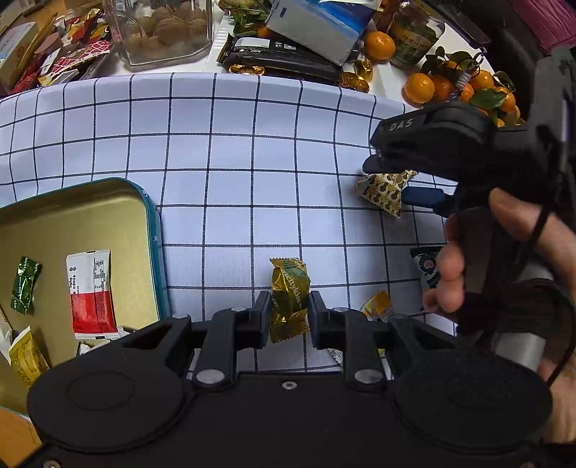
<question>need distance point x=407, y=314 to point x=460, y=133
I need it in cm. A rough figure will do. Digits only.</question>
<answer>18</answer>
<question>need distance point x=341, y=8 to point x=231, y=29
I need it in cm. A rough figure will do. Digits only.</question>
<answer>14</answer>
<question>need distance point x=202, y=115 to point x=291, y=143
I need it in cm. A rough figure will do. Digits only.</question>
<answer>9</answer>
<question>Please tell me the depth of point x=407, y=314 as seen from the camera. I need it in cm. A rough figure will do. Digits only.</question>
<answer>24</answer>
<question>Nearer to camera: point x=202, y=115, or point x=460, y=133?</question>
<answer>point x=460, y=133</answer>
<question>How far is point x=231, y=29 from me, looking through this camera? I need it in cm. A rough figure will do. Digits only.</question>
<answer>26</answer>
